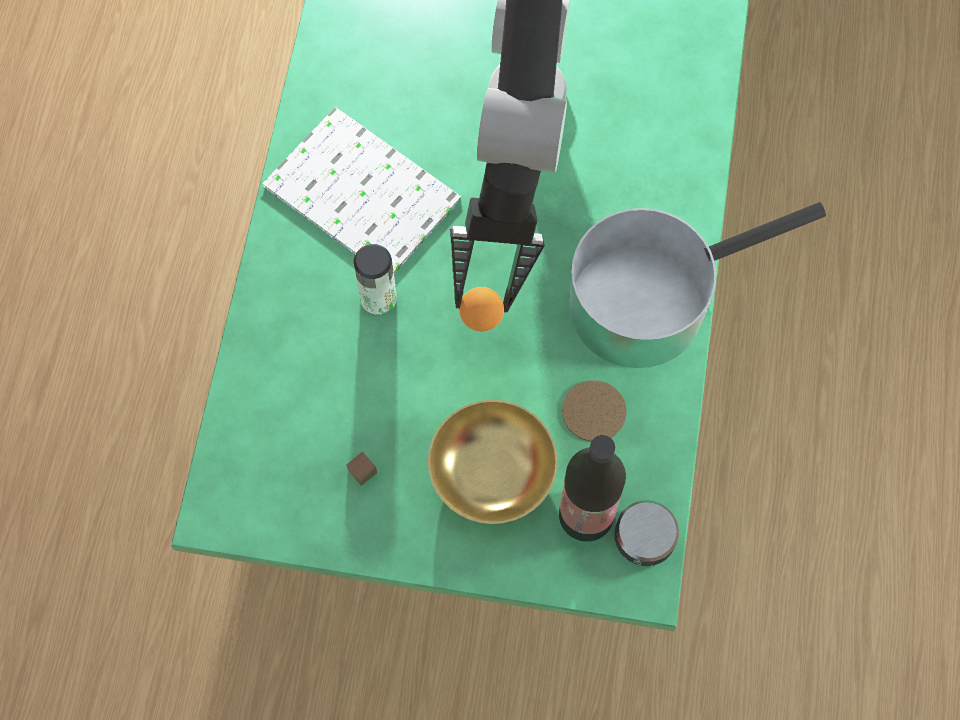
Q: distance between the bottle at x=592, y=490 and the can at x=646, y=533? 0.19m.
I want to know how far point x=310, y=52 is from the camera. 2.32m.
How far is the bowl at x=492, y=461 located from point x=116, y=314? 1.10m.
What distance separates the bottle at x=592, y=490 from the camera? 1.84m.
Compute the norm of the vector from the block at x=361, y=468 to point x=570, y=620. 0.76m.
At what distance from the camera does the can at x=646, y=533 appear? 2.00m.
